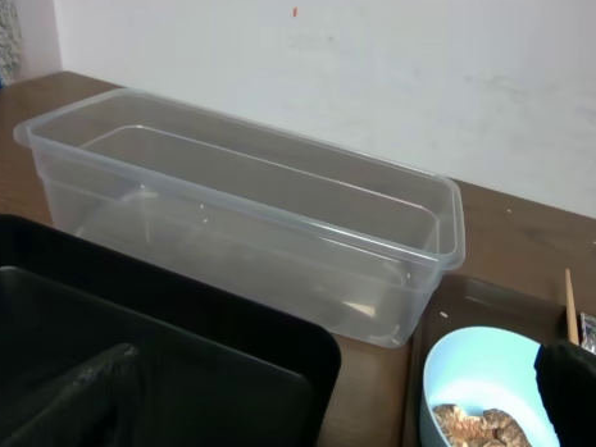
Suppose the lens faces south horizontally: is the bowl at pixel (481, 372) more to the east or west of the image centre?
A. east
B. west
B
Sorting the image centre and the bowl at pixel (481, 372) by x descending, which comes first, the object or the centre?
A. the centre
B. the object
B
